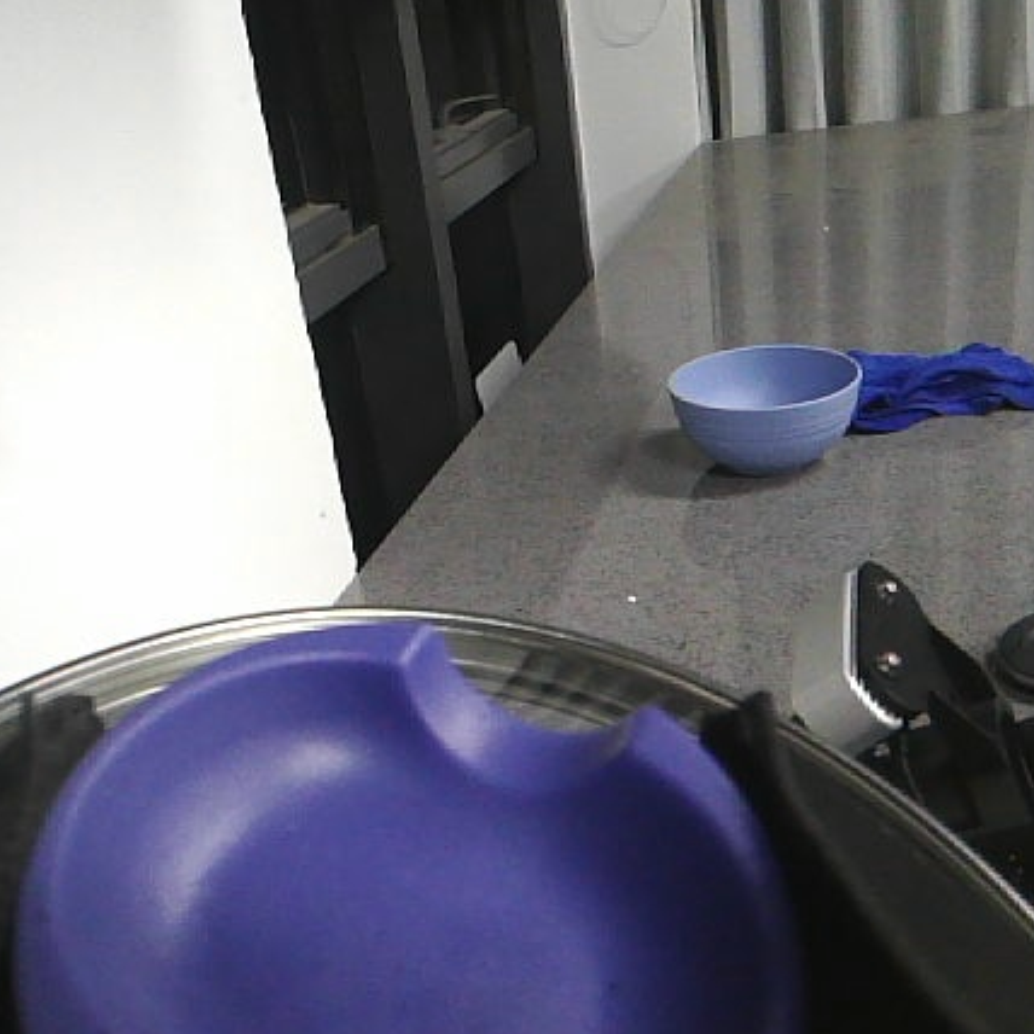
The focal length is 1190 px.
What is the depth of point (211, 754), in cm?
9.3
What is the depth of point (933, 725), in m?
0.376
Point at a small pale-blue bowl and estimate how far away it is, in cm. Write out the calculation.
Pixel: (774, 431)
Opposite edges: (677, 416), (855, 403)
Span in pixels = sqrt((855 - 677)**2 + (416 - 403)**2) = 178 px
Physical span ~ 13.1 cm
Depth = focal length * physical span / span in pixels = 1190 * 13.1 / 178 = 87.6 cm
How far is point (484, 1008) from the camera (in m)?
0.082
